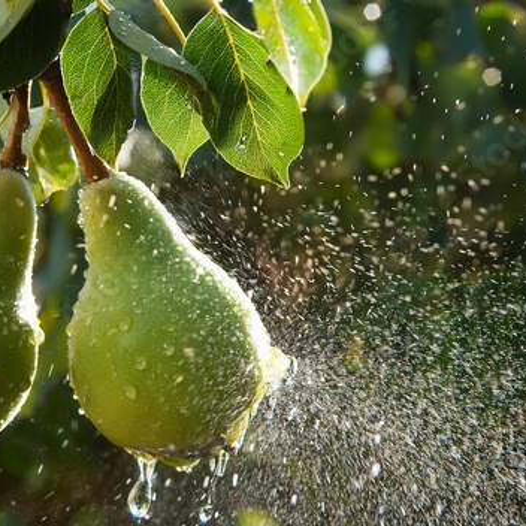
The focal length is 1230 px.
Need depth of the pear stem near 72,126 from the camera.
A) 23.9 in B) 16.5 in C) 34.8 in D) 50.5 in
Answer: B) 16.5 in
what depth is the green pear near 163,332 at
A) 15.4 in B) 9.6 in
Answer: A) 15.4 in
Give an estimate of the distance between the pear stem near 72,126 and the green leaf near 245,99.
A) 1.3 in B) 4.7 in C) 2.4 in D) 0.6 in
Answer: C) 2.4 in
I want to know how far the green leaf near 245,99 is from the camera.
A) 6.6 in B) 10.2 in C) 24.0 in D) 15.6 in
Answer: D) 15.6 in
How far away does the spot at pixel 175,111 sit from the point where this was shot?
A) 30.3 in B) 16.3 in
Answer: B) 16.3 in
Does the gap between the lens and the spot at pixel 99,238 exceed 10 in?
A) No B) Yes
Answer: B) Yes
Measure the spot at pixel 175,111 to the green pear near 163,332, straight line.
A) 1.4 in B) 0.7 in C) 6.6 in D) 3.1 in
Answer: D) 3.1 in
Guess how far the spot at pixel 75,53 is from the lens.
A) 8.3 in B) 15.9 in
Answer: B) 15.9 in
